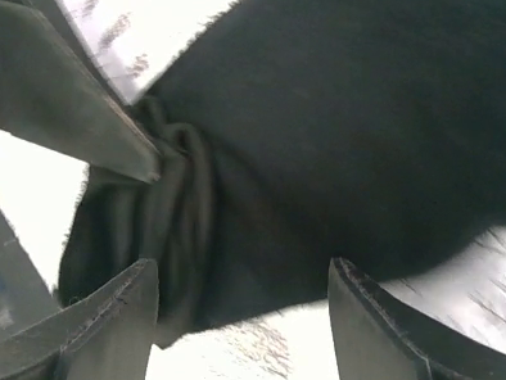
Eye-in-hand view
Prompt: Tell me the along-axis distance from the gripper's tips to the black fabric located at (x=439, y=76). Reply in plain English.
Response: Around 25 mm forward.

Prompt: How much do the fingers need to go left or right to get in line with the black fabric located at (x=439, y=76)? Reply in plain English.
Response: For the black fabric located at (x=439, y=76): 49 mm right.

